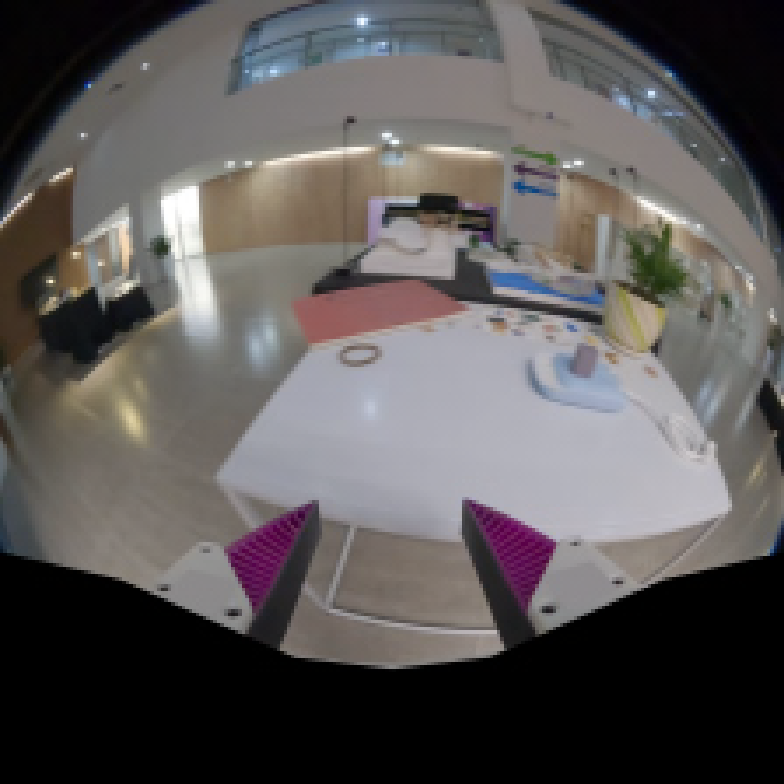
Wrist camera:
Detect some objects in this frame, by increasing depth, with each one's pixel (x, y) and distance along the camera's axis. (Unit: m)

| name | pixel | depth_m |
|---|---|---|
| red mat | [337, 316] | 0.653 |
| blue board | [516, 281] | 0.931 |
| black chair | [428, 201] | 3.398 |
| potted green plant | [159, 246] | 3.916 |

